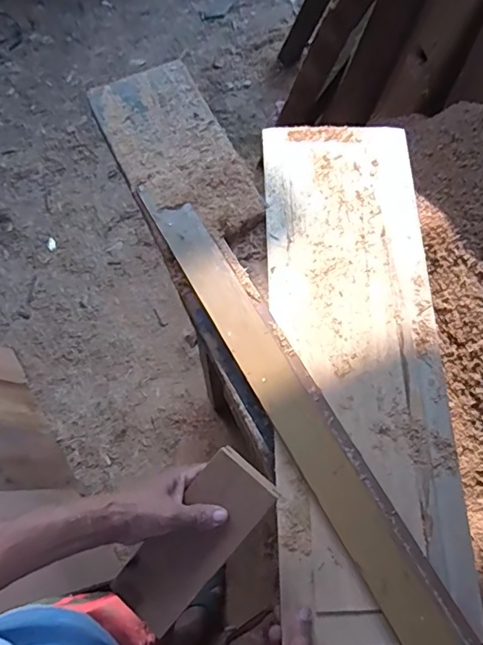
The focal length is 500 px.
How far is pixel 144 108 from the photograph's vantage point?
3.044ft

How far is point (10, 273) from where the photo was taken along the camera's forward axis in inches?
67.88

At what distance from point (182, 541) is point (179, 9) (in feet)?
7.463

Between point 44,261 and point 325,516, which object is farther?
point 44,261

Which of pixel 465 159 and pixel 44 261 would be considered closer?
pixel 465 159

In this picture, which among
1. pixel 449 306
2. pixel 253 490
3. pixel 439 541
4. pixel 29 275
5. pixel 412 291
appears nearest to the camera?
pixel 253 490

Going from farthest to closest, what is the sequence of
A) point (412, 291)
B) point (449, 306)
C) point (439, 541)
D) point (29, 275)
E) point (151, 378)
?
point (29, 275)
point (151, 378)
point (449, 306)
point (412, 291)
point (439, 541)

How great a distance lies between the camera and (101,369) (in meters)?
1.535

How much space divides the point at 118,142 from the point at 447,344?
69.6 cm

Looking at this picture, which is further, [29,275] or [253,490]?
[29,275]

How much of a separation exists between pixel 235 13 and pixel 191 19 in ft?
0.614

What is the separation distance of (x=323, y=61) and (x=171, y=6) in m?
1.187

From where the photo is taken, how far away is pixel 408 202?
82.0 centimetres

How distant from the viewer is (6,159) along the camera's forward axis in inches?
76.64

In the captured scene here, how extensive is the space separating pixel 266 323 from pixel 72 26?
6.529 ft

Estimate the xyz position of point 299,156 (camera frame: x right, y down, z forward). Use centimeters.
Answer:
(10.1, -27.5, 86.9)

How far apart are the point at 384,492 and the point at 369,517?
0.044 meters

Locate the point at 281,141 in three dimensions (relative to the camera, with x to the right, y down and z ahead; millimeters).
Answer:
(73, -305, 889)

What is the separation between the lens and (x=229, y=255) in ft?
2.551

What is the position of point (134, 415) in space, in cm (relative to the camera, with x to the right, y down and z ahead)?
(-30.4, 27.5, 143.7)

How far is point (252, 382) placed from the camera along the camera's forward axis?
685 mm

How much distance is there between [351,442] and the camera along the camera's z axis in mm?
640

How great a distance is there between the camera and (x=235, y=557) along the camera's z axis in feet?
4.121
